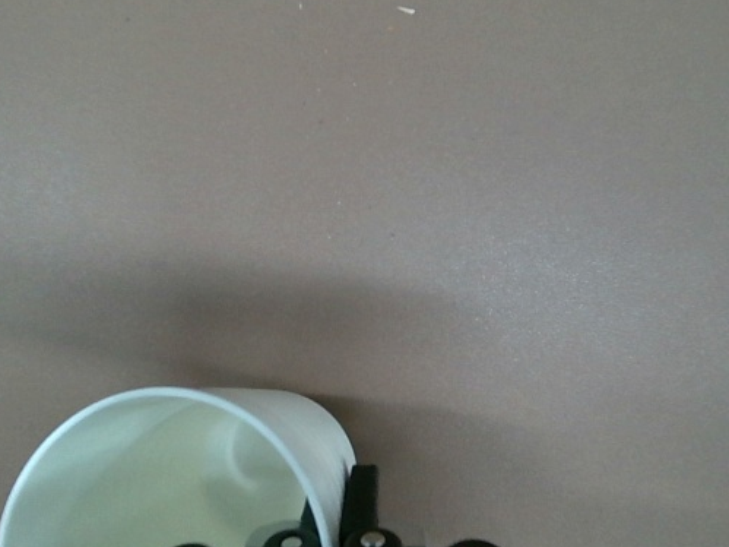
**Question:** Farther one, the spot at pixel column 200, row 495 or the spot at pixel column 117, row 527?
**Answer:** The spot at pixel column 200, row 495

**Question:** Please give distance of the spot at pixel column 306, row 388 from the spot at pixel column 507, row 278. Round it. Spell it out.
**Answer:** Three inches

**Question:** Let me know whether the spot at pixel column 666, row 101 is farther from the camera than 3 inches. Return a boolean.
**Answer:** True

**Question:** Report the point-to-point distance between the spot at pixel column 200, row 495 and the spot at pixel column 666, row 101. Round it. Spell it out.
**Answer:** Nine inches

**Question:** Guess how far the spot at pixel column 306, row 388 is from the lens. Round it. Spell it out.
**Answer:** Eight inches

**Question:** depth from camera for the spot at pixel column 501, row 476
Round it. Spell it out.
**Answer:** Eight inches

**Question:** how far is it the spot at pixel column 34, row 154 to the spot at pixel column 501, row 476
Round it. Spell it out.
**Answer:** Eight inches

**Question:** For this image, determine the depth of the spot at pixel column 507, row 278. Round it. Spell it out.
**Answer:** Eight inches

